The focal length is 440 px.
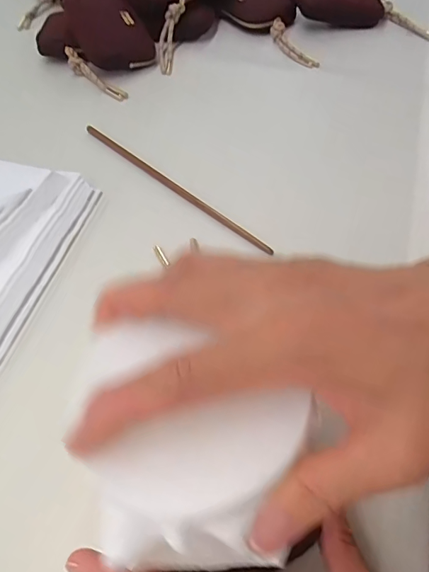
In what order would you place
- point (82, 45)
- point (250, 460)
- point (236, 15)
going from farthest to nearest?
point (236, 15)
point (82, 45)
point (250, 460)

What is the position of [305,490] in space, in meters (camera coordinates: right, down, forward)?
(0.031, 0.069, 0.149)

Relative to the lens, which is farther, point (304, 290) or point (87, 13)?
point (87, 13)

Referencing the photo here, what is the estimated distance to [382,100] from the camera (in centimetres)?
53.7

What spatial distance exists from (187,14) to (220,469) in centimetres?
58.9

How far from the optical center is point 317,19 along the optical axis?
575mm

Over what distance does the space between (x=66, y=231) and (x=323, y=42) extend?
1.435 ft

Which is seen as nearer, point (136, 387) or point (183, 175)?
point (136, 387)

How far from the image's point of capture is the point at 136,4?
0.551 m

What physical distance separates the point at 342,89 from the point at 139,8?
0.276 m

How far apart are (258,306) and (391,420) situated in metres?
0.058

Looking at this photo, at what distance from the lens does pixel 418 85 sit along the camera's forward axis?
528mm

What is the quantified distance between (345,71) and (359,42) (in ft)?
0.271

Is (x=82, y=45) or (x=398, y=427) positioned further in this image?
(x=82, y=45)

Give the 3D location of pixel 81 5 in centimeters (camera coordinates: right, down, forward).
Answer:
(-16.3, -34.5, 53.9)

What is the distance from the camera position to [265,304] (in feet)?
0.518

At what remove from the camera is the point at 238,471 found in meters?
0.140

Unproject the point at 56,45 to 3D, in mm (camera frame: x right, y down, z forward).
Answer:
(-194, -296, 539)

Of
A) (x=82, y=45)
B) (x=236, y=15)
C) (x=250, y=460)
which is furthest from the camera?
(x=236, y=15)

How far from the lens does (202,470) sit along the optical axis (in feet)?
0.455

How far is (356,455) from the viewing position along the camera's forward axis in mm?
144

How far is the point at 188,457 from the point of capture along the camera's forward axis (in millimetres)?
140

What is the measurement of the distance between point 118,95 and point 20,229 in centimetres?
23.3
